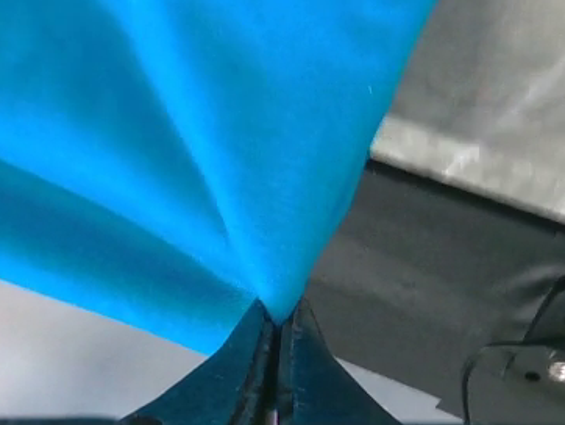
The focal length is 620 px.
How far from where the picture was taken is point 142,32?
170 millimetres

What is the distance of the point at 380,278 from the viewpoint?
25.9 cm

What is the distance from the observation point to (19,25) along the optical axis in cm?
18.1

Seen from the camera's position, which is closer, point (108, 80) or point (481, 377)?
point (108, 80)

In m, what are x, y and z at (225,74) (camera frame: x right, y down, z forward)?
(-0.014, -0.035, 0.159)

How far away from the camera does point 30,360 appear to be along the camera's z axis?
1.539 feet

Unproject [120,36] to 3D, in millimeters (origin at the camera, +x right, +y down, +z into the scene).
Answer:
(-45, -49, 174)

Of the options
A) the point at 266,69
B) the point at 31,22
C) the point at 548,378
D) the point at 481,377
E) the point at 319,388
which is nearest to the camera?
the point at 319,388

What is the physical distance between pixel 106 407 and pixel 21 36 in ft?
1.161

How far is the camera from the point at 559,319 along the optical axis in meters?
0.224

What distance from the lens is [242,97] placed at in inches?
6.14

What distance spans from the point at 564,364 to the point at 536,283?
0.125 ft

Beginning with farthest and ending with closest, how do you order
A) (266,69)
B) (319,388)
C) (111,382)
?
(111,382), (266,69), (319,388)

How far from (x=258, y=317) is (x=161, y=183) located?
0.052 m

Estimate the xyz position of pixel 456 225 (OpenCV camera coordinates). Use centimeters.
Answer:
(6.5, 0.5, 22.6)

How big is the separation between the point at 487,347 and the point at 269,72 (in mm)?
162

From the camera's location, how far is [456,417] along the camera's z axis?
29.8cm

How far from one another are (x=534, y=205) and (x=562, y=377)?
81 millimetres

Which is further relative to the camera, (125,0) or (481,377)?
(481,377)

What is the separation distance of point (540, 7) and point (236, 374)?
13.7cm

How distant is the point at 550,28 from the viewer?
172 millimetres

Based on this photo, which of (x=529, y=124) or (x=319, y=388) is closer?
(x=319, y=388)

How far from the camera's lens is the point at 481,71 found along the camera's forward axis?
188mm
